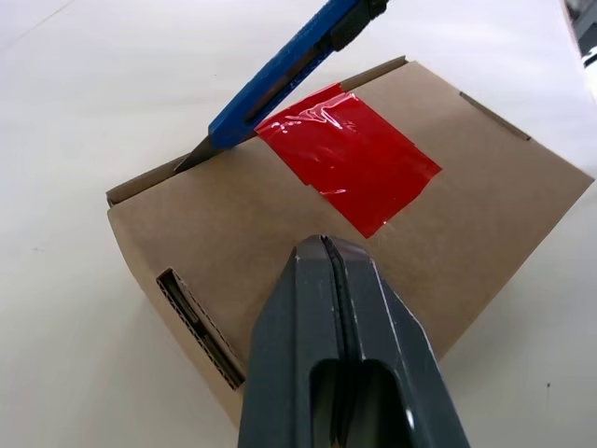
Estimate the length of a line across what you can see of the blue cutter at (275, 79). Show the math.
Physical span ≈ 1.2 cm
Opposite edges: (263, 66), (289, 93)
Apparent span = √((289 - 263)² + (93 - 66)²) = 37 px
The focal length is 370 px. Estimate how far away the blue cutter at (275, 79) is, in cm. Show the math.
Depth = focal length · physical span / apparent span = 370 · 1.2 / 37 = 12.0 cm
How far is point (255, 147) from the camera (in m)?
0.127
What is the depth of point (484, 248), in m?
0.115
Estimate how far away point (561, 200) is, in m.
0.130
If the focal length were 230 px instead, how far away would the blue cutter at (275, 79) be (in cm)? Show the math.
Depth = focal length · physical span / apparent span = 230 · 1.2 / 37 = 7.5 cm
